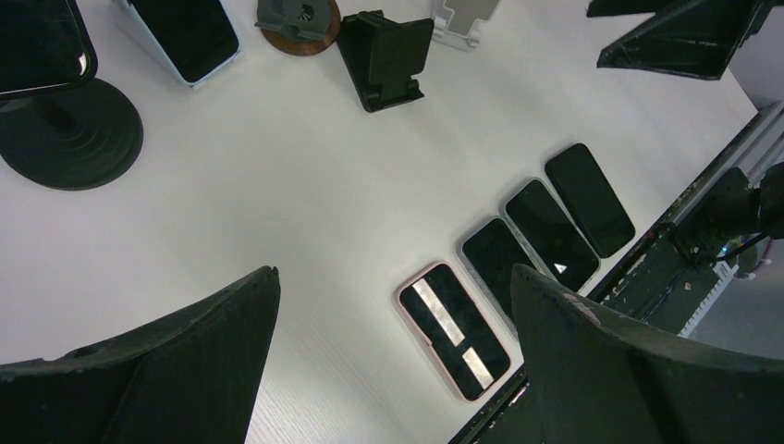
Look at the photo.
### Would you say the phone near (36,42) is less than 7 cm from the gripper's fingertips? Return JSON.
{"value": false}

